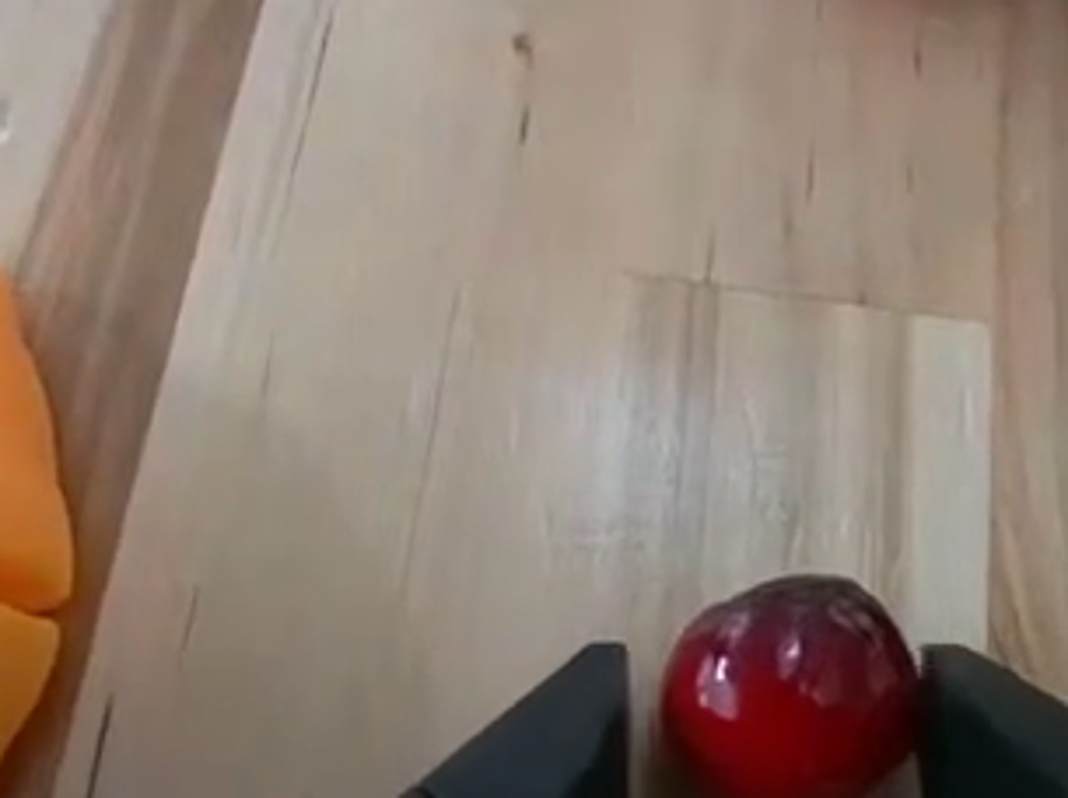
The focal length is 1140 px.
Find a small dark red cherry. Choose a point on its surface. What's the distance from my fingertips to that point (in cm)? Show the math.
Where the fingertips would meet: at (795, 706), depth ~ 11.0 cm
Small dark red cherry: at (786, 701), depth ~ 9.5 cm
Ahead = object depth - fingertip depth = 9.5 - 11.0 = -1.5 cm
Right of the fingertips ~ -0.2 cm
Down from the fingertips ~ -0.3 cm
Straight-line distance = sqrt(ahead**2 + right**2 + down**2) = sqrt((-1.5)**2 + (-0.2)**2 + (-0.3)**2) = 1.5 cm
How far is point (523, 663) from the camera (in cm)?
11.1
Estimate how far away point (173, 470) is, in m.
0.11
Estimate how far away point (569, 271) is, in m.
0.12
